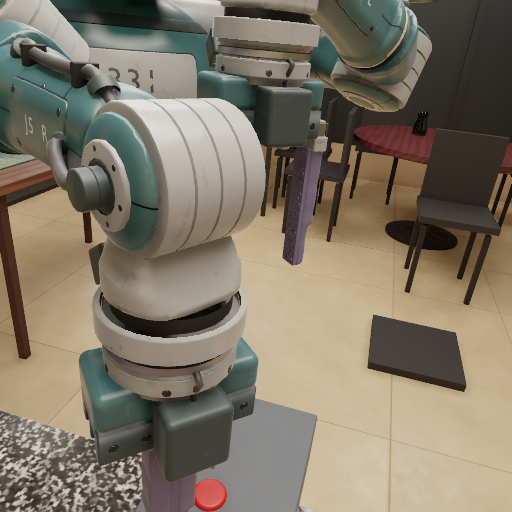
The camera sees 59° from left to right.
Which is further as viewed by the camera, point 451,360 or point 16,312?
point 451,360

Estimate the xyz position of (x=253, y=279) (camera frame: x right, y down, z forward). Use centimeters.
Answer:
(-1.5, 14.2, 273.0)

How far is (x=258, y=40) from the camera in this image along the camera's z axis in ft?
0.882

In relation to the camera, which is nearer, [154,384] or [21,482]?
[154,384]

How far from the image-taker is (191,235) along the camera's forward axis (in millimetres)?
168

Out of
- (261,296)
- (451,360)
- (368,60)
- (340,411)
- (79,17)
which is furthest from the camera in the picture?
(261,296)

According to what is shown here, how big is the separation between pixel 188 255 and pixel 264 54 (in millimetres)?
155

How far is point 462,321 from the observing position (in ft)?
8.210

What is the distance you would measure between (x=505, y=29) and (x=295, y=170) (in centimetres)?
489.1

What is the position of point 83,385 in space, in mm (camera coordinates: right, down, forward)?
(-81, 61, 213)

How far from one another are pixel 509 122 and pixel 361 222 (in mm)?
2051

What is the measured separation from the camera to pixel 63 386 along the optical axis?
5.904 ft

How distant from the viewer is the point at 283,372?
1.989m

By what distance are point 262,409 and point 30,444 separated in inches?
10.29

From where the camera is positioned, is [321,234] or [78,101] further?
[321,234]

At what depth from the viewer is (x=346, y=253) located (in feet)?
10.463

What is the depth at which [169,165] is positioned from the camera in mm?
148

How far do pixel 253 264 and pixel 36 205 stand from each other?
183.5 centimetres

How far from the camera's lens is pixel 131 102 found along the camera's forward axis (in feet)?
0.511

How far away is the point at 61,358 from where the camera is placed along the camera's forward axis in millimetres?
1947

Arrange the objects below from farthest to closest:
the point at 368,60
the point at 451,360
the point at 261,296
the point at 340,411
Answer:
the point at 261,296, the point at 451,360, the point at 340,411, the point at 368,60

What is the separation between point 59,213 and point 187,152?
3.562 meters

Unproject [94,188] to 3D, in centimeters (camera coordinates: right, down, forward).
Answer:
(-5.5, -2.3, 15.3)
